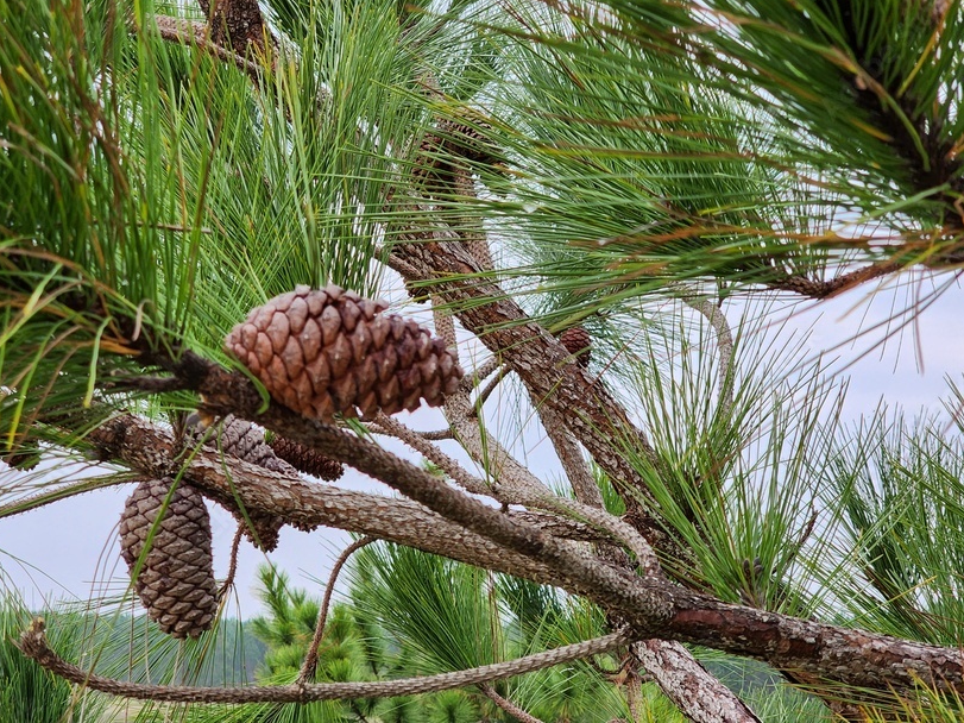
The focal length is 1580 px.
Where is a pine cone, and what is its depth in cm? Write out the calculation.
Pixel: (341, 354)
Edge pixels: (230, 333), (460, 378)
Span in the image = √((460 - 230)² + (378 - 333)²) = 234 px
Physical span ≈ 10.5 cm
Depth = focal length · physical span / span in the image = 1580 · 10.5 / 234 = 70.9 cm
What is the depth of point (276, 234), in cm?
79.9
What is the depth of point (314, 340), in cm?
69.7
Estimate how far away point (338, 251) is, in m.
0.817
